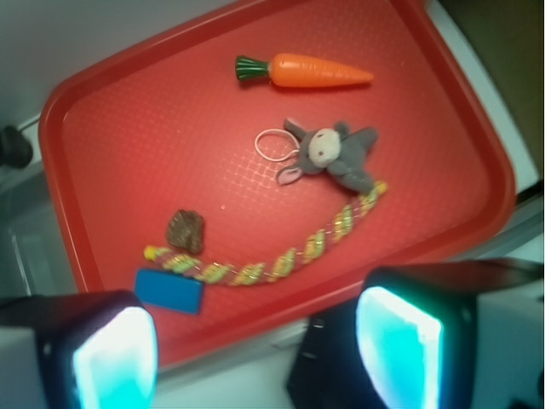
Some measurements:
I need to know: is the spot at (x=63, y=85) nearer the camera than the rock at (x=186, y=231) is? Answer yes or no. no
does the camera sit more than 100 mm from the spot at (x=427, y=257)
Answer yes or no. yes
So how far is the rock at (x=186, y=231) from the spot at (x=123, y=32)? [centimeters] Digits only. 20.9
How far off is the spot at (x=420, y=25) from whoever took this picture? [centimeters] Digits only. 25.8
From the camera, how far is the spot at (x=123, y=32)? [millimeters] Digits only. 265
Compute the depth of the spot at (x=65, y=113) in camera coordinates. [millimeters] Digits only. 290
